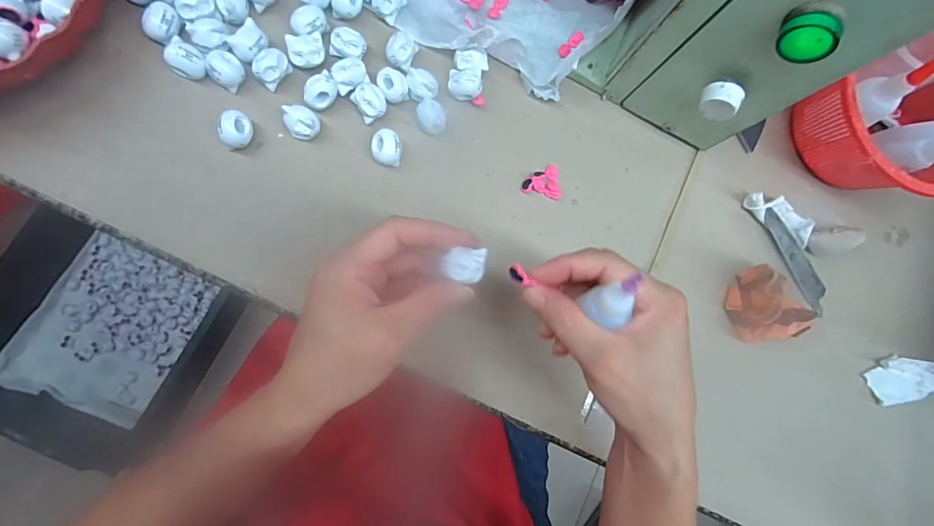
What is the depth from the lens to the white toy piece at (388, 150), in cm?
32.7
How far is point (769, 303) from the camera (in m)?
0.346
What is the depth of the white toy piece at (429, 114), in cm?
33.2
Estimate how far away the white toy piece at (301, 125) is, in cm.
31.5
